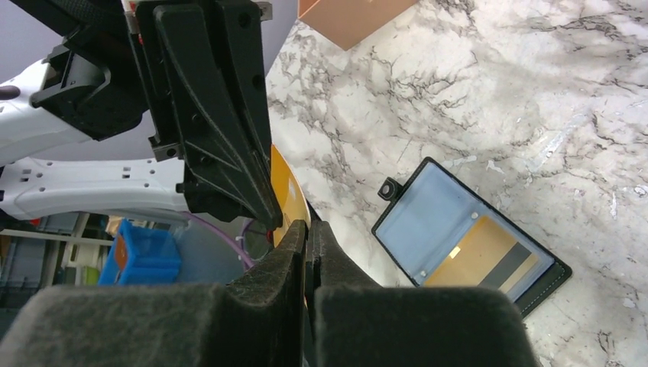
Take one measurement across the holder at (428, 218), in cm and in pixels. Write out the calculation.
Physical size ≈ 16.9 cm
Edges: (381, 188), (533, 308)
Apparent size = √((533 - 381)² + (308 - 188)²) = 194 px
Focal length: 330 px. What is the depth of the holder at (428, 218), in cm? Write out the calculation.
Distance = focal length · physical size / apparent size = 330 · 16.9 / 194 = 28.7 cm
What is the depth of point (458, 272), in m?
0.281
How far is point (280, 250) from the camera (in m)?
0.104
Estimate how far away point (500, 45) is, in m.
0.310
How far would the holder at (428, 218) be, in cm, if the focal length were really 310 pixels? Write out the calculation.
Distance = focal length · physical size / apparent size = 310 · 16.9 / 194 = 27.0 cm
